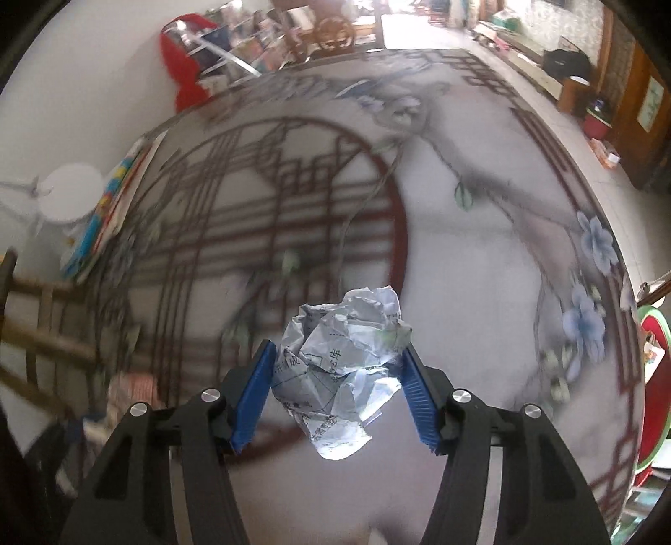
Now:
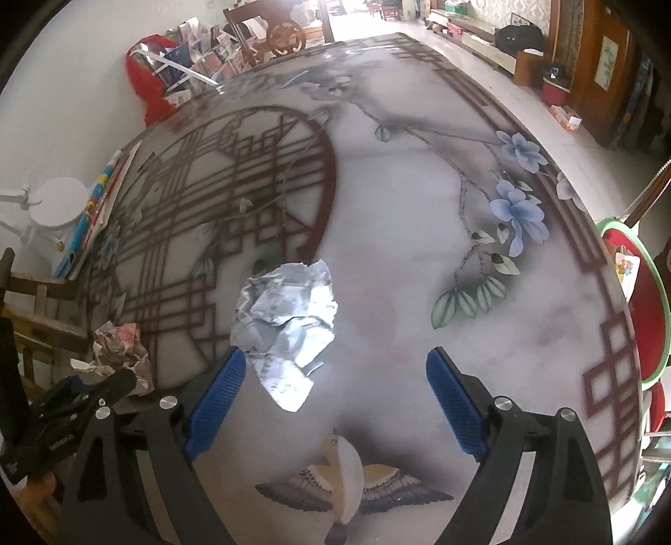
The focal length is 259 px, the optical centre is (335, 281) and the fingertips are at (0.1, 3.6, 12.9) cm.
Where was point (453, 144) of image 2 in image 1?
[537, 227]
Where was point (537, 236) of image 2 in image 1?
[594, 354]
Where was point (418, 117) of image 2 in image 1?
[501, 178]
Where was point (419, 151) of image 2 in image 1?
[503, 232]
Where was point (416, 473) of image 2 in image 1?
out of view
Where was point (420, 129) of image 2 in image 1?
[503, 198]
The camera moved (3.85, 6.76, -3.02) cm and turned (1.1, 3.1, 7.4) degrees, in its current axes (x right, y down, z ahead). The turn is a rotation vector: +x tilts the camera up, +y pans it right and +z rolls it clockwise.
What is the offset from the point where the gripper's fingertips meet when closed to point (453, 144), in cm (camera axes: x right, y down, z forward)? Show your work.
In image 1: (537, 227)
Lens distortion: too large to triangulate
Estimated depth ≈ 19.9 cm
Right of the camera ≈ 11.1 cm
Down from the camera ≈ -12.9 cm
Offset = (right, down, depth) − fingertips = (11.1, -12.9, 19.9) − (0.1, 3.6, 12.9) = (11.0, -16.5, 7.0) cm
Between the fingers? no
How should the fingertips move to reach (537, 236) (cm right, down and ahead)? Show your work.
In image 1: (594, 354)
Lens distortion: too large to triangulate
Estimated depth ≈ 15.1 cm
Right of the camera ≈ 15.6 cm
Down from the camera ≈ -3.5 cm
Offset = (right, down, depth) − fingertips = (15.6, -3.5, 15.1) − (0.1, 3.6, 12.9) = (15.5, -7.1, 2.2) cm
Between the fingers? no
